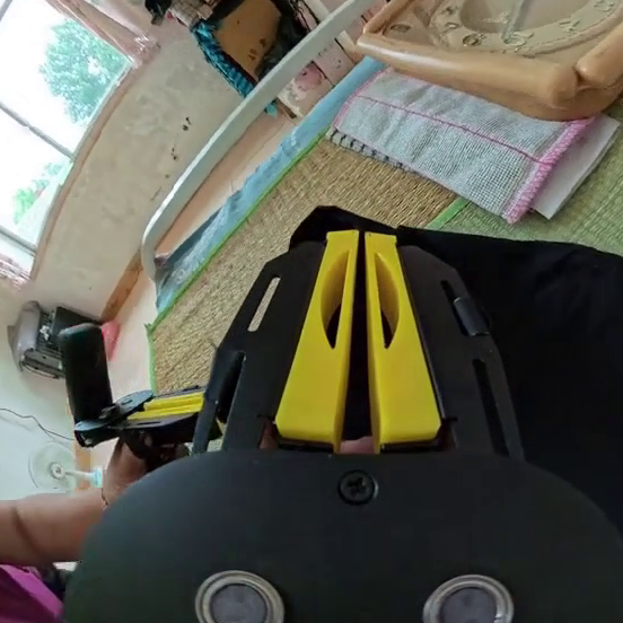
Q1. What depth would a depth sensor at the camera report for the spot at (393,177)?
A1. The spot at (393,177) sits about 31.2 centimeters away.

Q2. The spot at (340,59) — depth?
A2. That's 134.0 centimeters.

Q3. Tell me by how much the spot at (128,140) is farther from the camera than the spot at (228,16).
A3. The spot at (128,140) is 88.8 centimeters farther back.

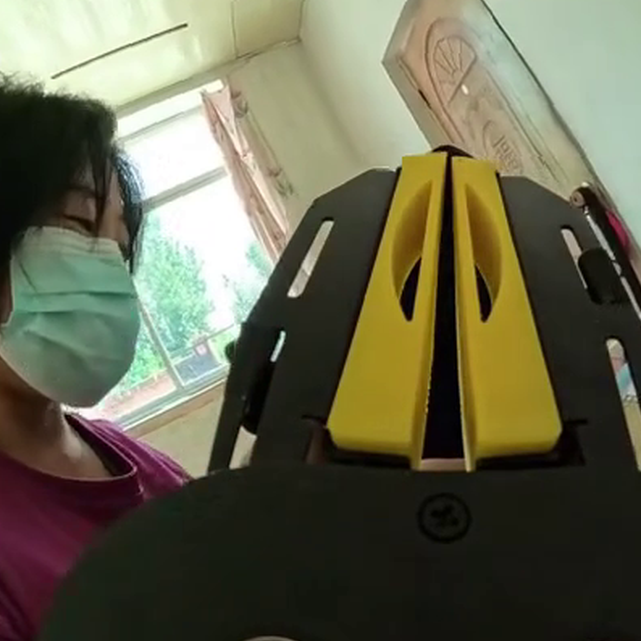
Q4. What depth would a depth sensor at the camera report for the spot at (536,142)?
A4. The spot at (536,142) sits about 164.9 centimeters away.

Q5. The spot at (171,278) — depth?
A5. That's 382.6 centimeters.

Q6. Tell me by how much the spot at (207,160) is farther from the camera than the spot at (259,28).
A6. The spot at (207,160) is 70.8 centimeters farther back.

